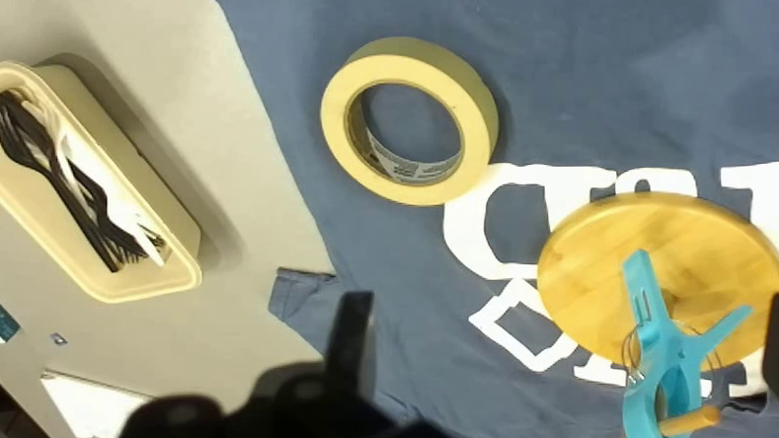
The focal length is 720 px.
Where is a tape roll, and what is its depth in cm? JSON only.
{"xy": [399, 60], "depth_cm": 42.9}
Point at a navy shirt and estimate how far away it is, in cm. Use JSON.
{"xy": [754, 37], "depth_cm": 37.8}
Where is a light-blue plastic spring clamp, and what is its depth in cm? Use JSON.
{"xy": [675, 351], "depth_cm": 43.1}
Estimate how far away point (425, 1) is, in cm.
42.3
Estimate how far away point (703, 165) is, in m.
0.437
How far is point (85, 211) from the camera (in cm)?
62.8
